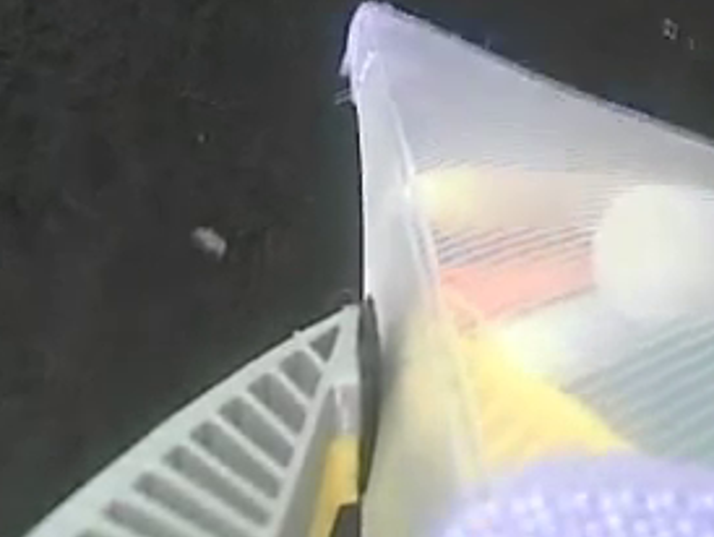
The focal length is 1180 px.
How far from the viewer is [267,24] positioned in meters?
0.265

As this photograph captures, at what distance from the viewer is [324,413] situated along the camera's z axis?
118 mm

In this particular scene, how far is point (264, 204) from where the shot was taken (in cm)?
26.8

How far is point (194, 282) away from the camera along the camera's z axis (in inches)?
10.64

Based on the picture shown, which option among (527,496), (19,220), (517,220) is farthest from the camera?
(19,220)

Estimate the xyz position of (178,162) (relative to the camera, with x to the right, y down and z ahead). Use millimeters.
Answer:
(-39, -24, 268)

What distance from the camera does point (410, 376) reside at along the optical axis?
0.404 ft

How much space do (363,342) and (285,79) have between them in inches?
5.67

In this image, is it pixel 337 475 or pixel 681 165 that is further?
pixel 681 165

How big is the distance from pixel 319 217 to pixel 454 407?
6.41 inches

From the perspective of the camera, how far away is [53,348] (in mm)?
272

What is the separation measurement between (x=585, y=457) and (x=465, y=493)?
11mm

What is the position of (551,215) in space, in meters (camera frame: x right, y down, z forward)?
(0.035, -0.009, 0.212)

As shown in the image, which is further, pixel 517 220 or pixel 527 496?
pixel 517 220

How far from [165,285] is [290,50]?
0.193ft

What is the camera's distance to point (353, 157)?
268mm

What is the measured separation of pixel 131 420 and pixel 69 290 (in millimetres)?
32

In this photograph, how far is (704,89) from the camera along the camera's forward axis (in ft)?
0.876

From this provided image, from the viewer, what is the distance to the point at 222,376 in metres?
0.272

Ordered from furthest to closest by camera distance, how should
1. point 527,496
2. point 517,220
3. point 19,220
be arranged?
point 19,220
point 517,220
point 527,496

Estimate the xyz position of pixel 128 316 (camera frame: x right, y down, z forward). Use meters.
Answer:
(-0.050, 0.010, 0.271)

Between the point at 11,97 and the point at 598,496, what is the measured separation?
0.674ft

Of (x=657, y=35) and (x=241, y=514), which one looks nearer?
(x=241, y=514)
